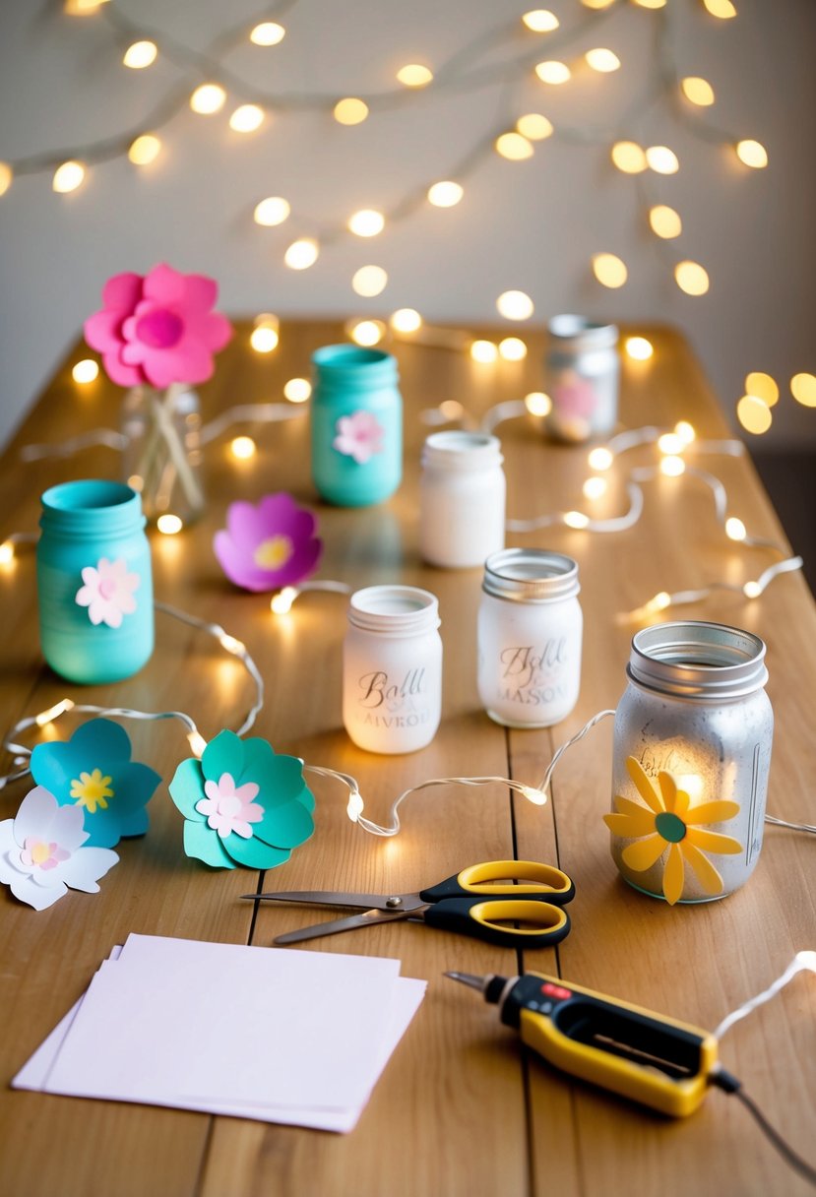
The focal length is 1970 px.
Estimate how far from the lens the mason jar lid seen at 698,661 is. ~1.031 meters
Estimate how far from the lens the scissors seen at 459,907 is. ~0.996 meters
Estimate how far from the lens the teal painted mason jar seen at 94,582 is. ~1.222 meters
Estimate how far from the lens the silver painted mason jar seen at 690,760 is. ~0.993 meters
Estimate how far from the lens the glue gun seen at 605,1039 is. ~0.910 meters
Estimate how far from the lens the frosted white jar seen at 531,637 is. ~1.170 meters
